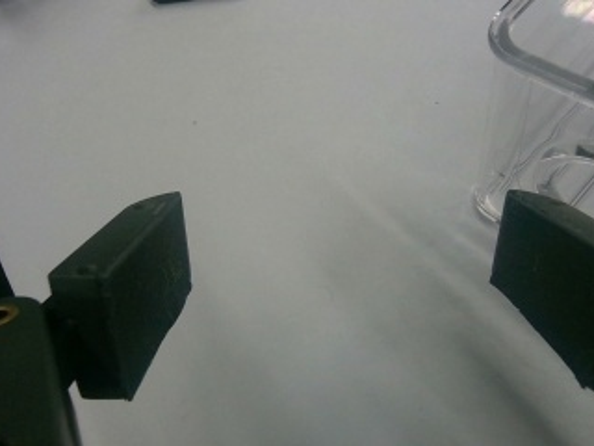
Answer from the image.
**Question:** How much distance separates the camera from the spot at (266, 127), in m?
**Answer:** It's 0.183 meters away.

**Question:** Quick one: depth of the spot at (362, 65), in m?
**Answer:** 0.181 meters, roughly.

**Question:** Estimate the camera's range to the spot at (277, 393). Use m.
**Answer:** 0.133 meters.

